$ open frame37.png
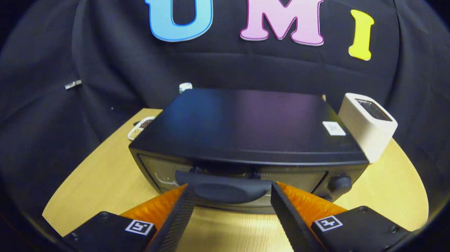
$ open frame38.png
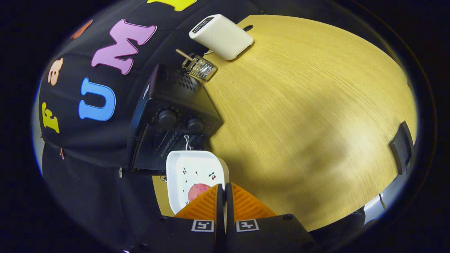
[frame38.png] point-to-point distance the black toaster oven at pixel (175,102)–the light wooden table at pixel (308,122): 25 cm.
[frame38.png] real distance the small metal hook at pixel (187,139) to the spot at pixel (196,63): 31 cm.
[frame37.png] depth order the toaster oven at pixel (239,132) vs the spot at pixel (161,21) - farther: The spot at pixel (161,21).
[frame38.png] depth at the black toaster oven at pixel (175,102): 24 cm.
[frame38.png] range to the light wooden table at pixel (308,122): 20 cm.
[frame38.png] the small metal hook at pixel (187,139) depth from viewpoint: 32 cm.
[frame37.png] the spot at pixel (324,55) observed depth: 65 cm.
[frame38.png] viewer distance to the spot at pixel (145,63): 58 cm.
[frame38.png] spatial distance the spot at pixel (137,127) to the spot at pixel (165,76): 17 cm.
